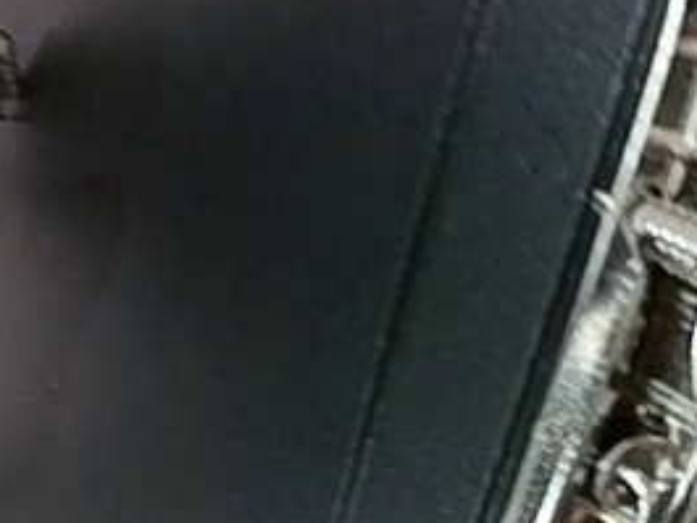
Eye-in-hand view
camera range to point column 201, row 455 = 5.6 in.
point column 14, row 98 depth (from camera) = 6.9 in.
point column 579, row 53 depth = 3.7 in.
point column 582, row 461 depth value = 3.5 in.
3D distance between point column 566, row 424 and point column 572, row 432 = 0.1 in.
